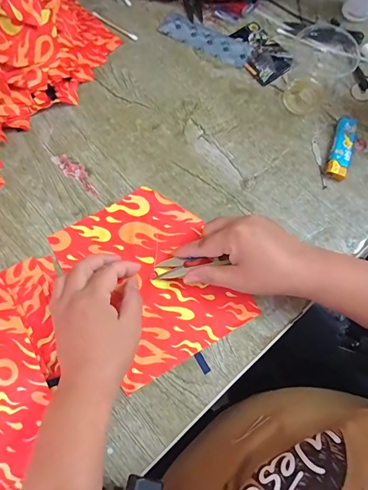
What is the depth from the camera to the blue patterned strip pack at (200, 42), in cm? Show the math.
Edges: (162, 21), (248, 58)
True span parallel to the image plane ≈ 12.0 cm
Span in the image = √((248 − 162)² + (58 − 21)²) = 94 px
Focal length ≈ 340 px
Distance from the camera = focal length × true span ÷ span in the image = 340 × 12.0 ÷ 94 = 43.4 cm
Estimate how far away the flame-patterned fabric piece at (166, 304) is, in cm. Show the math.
Edges: (112, 204), (194, 355)
True span parallel to the image plane ≈ 17.7 cm
Span in the image = √((194 − 112)² + (355 − 204)²) = 172 px
Distance from the camera = focal length × true span ÷ span in the image = 340 × 17.7 ÷ 172 = 35.0 cm
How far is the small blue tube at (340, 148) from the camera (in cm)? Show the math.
Edges: (350, 117), (333, 179)
True span parallel to the image plane ≈ 7.5 cm
Span in the image = √((350 − 333)² + (179 − 117)²) = 64 px
Distance from the camera = focal length × true span ÷ span in the image = 340 × 7.5 ÷ 64 = 39.8 cm
